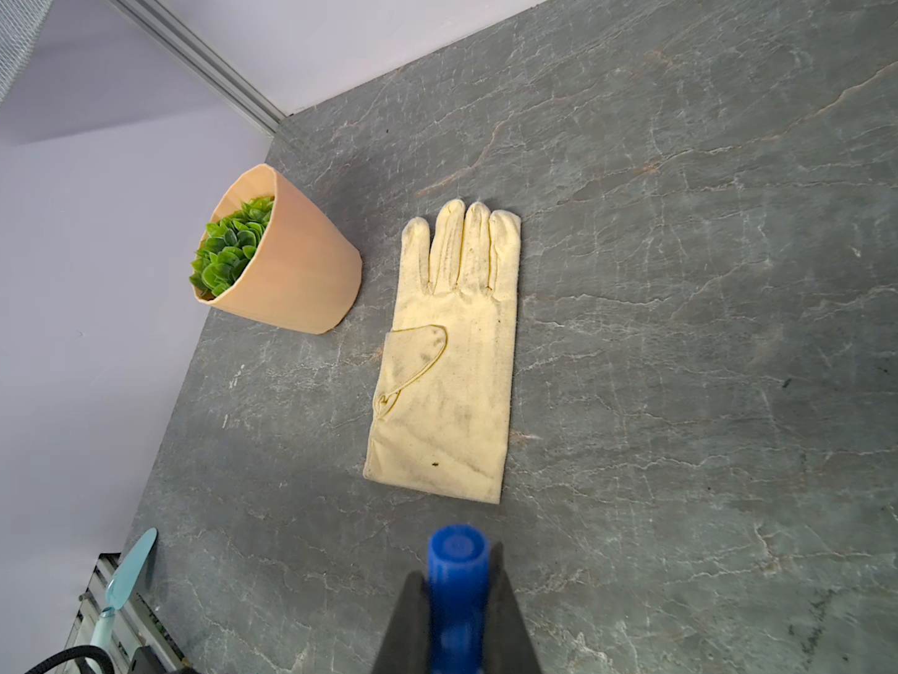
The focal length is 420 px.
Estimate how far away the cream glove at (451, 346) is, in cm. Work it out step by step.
Physical span: about 23.3 cm
Edges: (430, 492), (473, 203)
Apparent span = sqrt((473 - 430)^2 + (492 - 203)^2) = 292 px
Distance from the camera = focal length * physical span / apparent span = 420 * 23.3 / 292 = 33.5 cm
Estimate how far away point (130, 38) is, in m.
0.60
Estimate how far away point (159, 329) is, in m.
0.65
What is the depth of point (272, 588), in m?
0.40
